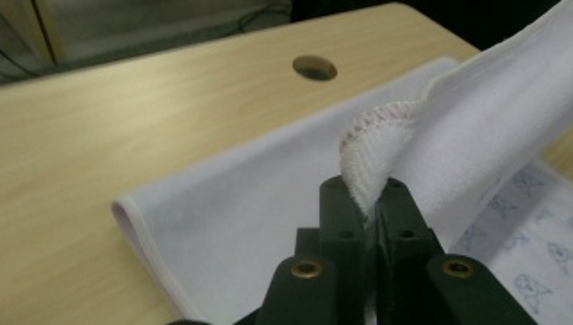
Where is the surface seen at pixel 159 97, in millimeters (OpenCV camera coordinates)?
(-110, -57, 355)

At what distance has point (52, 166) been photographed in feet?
0.94

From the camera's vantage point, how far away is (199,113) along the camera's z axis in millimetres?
348

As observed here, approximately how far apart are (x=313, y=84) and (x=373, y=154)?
301 mm

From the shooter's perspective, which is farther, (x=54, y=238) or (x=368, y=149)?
(x=54, y=238)

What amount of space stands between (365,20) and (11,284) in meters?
0.47

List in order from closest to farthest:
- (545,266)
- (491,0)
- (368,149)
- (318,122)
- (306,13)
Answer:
1. (368,149)
2. (545,266)
3. (318,122)
4. (491,0)
5. (306,13)

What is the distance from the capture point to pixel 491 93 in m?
0.17

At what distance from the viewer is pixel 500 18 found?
34.60 inches

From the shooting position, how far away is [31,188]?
27.4cm

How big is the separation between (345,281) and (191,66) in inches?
13.86

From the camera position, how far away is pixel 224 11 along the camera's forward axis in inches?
70.79

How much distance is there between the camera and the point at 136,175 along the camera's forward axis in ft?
0.96

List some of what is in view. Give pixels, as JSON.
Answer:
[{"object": "raised towel", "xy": [481, 129]}]

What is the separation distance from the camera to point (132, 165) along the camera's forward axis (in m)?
0.30

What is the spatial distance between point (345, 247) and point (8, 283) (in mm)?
231

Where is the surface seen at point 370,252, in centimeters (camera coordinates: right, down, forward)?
(2.0, 2.1, 9.0)

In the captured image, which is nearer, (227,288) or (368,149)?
(368,149)
